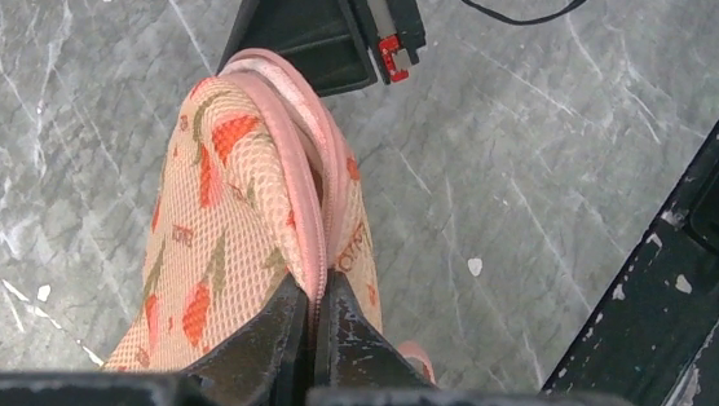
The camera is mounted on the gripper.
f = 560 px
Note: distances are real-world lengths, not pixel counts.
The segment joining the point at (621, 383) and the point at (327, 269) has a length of 26.8 cm.
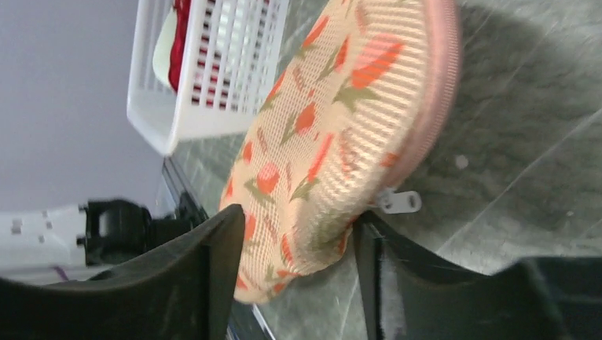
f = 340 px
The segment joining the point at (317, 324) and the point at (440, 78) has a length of 22.9 cm.
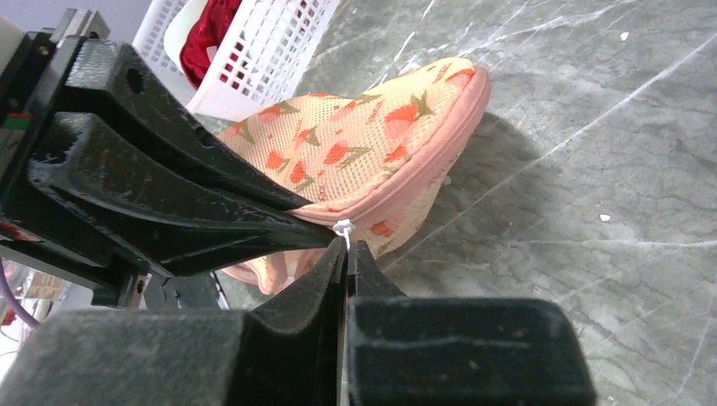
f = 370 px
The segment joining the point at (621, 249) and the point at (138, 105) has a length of 21.6 cm.
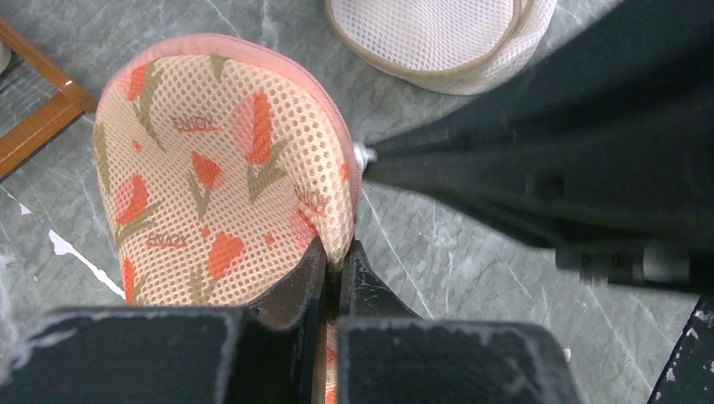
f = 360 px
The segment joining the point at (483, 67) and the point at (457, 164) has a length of 21.7 cm.
